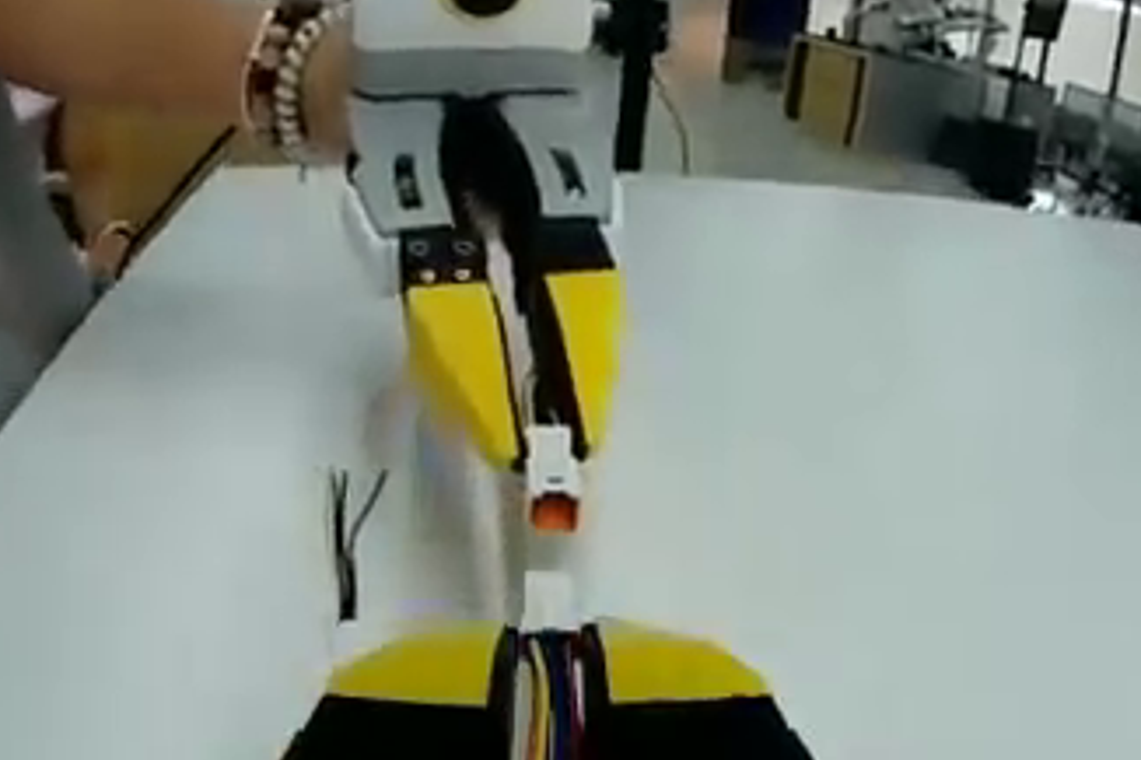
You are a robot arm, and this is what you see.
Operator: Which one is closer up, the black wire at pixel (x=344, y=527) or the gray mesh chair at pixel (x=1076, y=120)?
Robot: the black wire
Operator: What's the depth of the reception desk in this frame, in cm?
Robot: 458.1 centimetres
